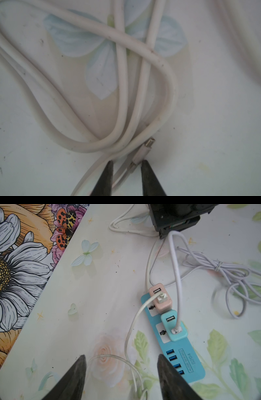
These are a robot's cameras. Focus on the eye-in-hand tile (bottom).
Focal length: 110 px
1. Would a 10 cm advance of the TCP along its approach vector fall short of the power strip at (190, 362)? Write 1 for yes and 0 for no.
0
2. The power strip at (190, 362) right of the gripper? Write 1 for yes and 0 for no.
1
